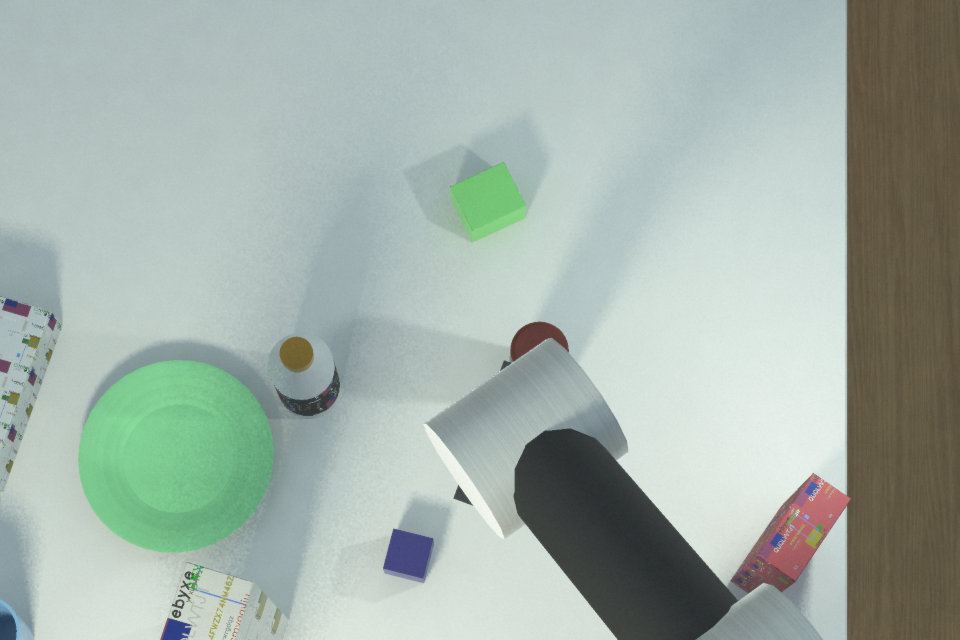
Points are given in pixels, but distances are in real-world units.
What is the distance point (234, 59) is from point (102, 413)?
1.264 ft

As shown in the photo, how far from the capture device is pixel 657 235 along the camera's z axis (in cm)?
197.5

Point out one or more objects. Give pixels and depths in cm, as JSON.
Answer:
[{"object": "bottle", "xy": [304, 375], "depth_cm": 180.7}, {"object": "cube", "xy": [408, 555], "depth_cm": 185.8}]

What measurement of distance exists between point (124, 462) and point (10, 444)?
108 millimetres

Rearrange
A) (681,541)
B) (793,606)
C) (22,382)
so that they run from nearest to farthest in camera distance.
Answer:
(793,606) → (681,541) → (22,382)

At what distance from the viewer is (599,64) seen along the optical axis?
2.019 meters

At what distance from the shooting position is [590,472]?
1.464m

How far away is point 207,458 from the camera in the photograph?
6.284ft

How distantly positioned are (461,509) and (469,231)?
27.1 centimetres

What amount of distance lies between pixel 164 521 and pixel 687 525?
497mm

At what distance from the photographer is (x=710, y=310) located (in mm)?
1956

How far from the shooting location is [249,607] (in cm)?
160.0

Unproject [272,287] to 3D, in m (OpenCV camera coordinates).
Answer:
(-0.203, -0.032, 1.961)

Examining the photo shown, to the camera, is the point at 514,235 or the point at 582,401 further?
the point at 514,235

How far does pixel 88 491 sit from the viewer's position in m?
1.891

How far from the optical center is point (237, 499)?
6.225ft

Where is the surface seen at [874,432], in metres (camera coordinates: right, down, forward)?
(0.562, 0.160, 2.851)

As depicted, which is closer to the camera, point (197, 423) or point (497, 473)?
point (497, 473)
